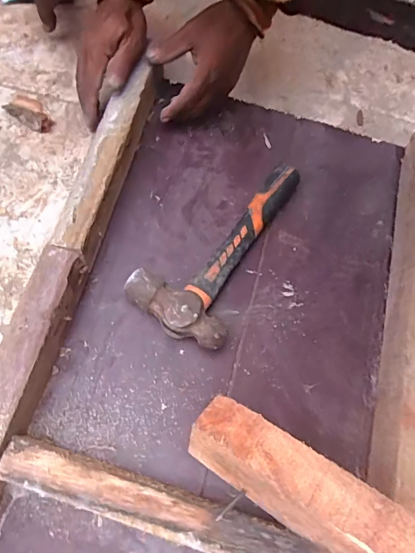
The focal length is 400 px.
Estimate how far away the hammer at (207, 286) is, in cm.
45.9
